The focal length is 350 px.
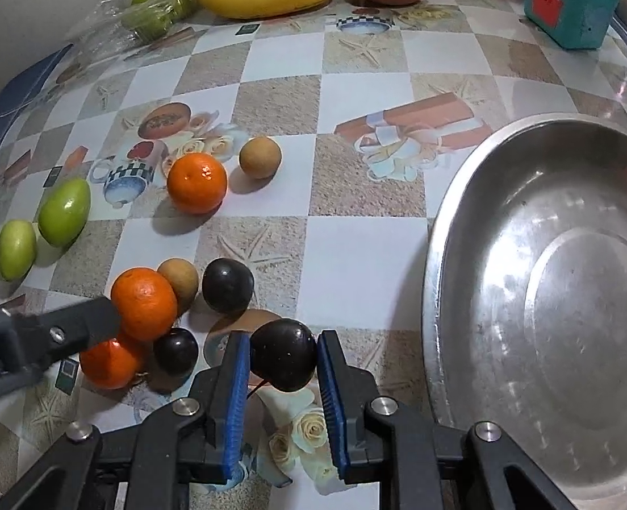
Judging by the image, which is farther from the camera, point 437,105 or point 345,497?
point 437,105

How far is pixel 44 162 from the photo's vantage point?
0.917ft

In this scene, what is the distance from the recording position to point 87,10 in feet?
1.244

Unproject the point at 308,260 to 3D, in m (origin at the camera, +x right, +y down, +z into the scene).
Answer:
(-0.003, 0.003, 0.186)

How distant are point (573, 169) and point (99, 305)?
263 millimetres

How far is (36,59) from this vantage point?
44.6 cm

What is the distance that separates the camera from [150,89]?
278mm

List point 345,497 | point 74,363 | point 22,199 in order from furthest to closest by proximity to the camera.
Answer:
point 22,199, point 74,363, point 345,497

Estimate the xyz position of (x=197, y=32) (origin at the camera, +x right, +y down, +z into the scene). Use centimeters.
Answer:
(-12.1, -24.6, 31.0)

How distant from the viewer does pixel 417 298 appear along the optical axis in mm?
167

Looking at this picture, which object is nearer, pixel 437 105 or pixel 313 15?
pixel 437 105

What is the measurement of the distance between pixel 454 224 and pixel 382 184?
0.201ft

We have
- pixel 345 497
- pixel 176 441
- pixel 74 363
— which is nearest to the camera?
pixel 176 441

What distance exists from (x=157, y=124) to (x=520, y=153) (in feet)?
0.878

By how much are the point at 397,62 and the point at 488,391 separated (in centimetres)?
23.0

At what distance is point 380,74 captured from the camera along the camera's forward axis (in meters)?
0.231

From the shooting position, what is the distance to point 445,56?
0.228m

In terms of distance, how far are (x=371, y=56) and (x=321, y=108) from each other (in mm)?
70

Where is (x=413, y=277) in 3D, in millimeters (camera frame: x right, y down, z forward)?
(51, 11, 172)

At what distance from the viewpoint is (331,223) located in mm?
192

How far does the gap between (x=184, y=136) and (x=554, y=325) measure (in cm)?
27.5

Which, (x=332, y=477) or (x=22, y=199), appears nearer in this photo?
(x=332, y=477)

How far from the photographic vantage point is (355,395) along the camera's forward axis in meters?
0.083
